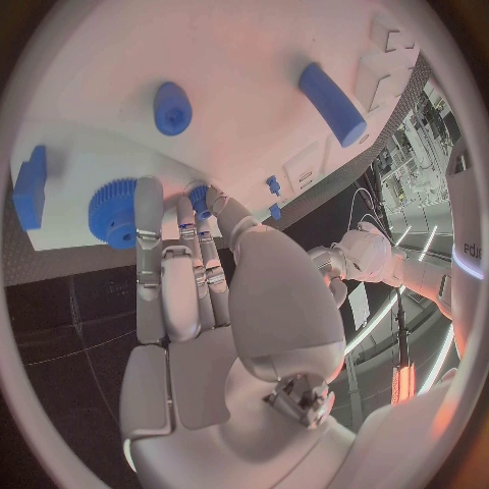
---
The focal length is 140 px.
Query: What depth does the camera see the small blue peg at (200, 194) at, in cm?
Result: About 12.0 cm.
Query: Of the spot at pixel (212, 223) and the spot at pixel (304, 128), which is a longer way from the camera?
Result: The spot at pixel (212, 223).
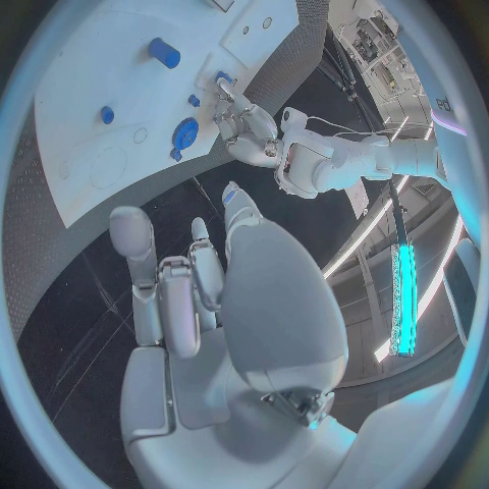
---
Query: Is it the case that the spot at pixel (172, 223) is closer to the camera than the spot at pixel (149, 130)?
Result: No.
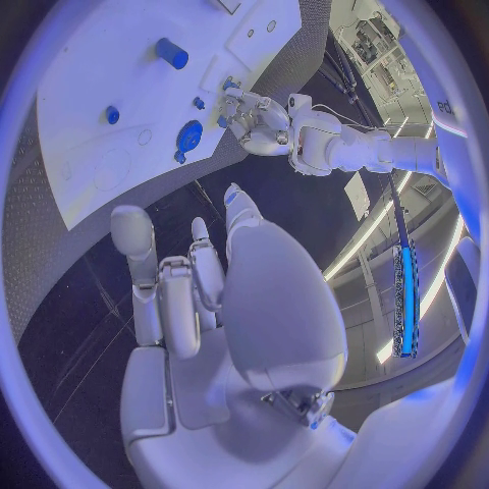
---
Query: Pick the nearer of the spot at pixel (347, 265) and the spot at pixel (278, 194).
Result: The spot at pixel (278, 194).
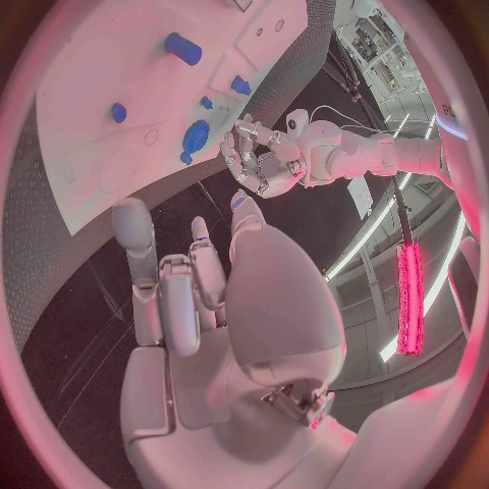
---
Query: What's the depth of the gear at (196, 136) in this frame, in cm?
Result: About 22.1 cm.
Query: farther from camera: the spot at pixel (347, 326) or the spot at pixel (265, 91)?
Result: The spot at pixel (347, 326).
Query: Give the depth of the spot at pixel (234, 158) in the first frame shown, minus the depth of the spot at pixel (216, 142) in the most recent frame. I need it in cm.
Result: -24.1 cm.
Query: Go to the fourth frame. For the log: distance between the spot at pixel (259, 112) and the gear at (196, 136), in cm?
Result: About 29.7 cm.
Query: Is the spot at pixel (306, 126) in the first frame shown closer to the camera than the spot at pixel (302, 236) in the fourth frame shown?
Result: Yes.
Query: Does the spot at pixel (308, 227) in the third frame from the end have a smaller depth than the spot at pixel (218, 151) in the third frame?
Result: No.
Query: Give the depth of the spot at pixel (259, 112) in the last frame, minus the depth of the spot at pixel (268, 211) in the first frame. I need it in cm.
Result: 8.7 cm.
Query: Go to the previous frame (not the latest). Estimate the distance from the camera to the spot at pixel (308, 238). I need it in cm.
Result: About 108.4 cm.
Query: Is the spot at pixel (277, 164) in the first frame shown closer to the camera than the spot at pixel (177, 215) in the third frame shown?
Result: Yes.
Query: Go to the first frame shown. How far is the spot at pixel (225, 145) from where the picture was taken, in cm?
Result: About 8.0 cm.
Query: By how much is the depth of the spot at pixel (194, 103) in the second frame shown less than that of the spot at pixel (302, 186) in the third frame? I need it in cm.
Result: 82.1 cm.
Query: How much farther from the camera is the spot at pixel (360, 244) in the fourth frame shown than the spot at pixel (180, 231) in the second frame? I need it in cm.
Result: 87.8 cm.
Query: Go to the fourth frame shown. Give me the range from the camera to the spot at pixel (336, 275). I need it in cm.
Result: About 204.9 cm.
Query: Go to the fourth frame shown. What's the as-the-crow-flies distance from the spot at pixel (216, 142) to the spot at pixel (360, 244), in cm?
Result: About 249.3 cm.
